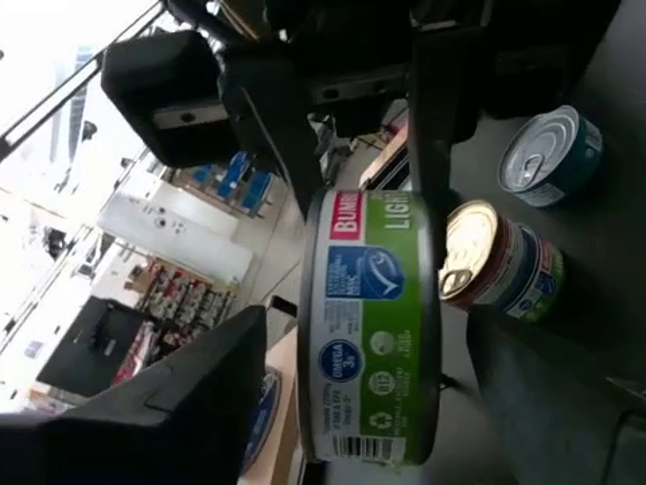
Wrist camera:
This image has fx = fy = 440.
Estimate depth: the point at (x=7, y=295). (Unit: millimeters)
approximately 4046 millimeters

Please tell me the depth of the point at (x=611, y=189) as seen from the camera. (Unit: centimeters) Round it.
approximately 33 centimeters

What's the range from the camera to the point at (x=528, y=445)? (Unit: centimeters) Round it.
approximately 8 centimeters

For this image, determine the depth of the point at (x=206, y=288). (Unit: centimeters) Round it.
approximately 536 centimeters

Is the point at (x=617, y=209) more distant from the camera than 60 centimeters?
no

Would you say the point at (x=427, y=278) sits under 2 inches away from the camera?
no

